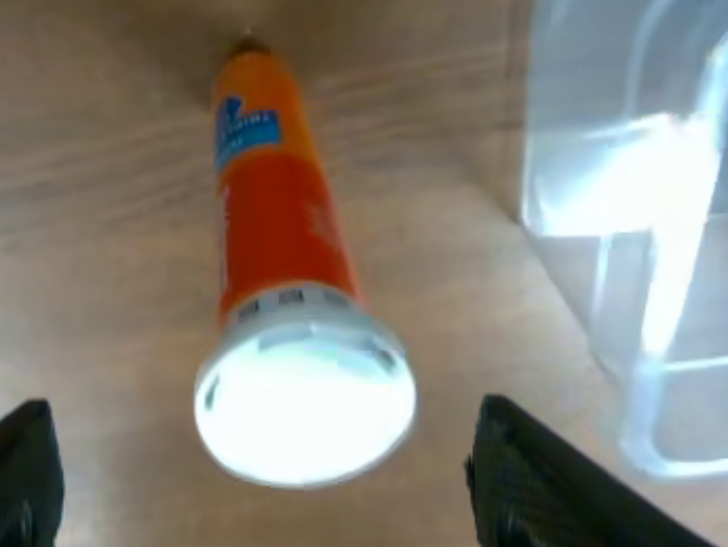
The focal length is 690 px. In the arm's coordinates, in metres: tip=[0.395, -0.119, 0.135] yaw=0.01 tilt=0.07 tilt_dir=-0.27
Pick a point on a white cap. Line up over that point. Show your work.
White cap: pixel (304, 383)
Going straight down, the gripper lands at: (262, 371)
Offset right in the picture ≈ 0.007 m
Offset up in the picture ≈ -0.002 m
Picture right, in the arm's axes = (cos(yaw), sin(yaw)) = (cos(0.01), sin(0.01)) = (1.000, 0.010)
Picture up, in the arm's axes = (-sin(yaw), cos(yaw)) = (-0.010, 1.000)
Move = offset right × picture right + offset up × picture up = 0.007 × (1.000, 0.010) + (-0.002) × (-0.010, 1.000) = (0.007, -0.002) m
New position = tip + move = (0.395, -0.119) + (0.007, -0.002) = (0.402, -0.121) m
Length of the move = √(0.007² + (-0.002)²) = 0.007 m
Lined up to begin with (within 0.02 m)? 0.007 < 0.02, so yes
